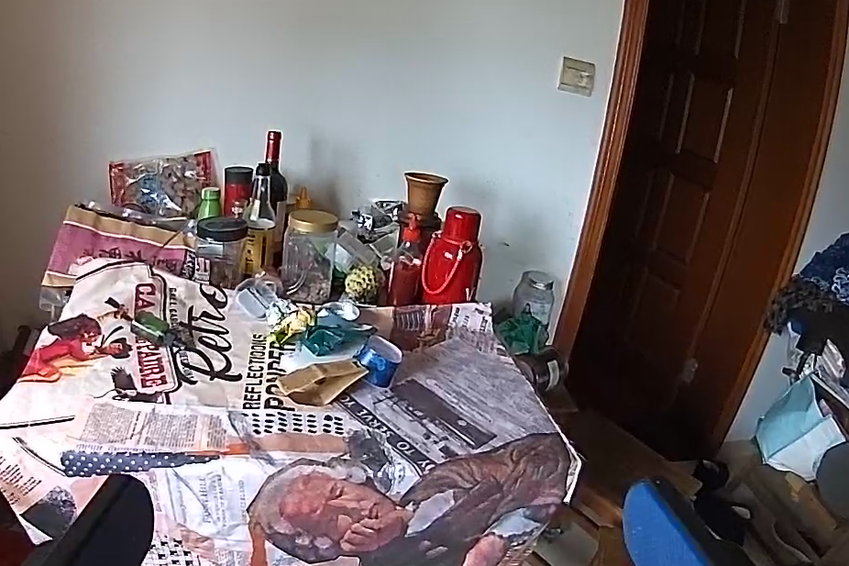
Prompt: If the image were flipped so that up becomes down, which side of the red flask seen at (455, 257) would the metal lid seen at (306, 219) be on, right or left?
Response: Left.

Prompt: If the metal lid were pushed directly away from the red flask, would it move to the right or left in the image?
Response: Left.

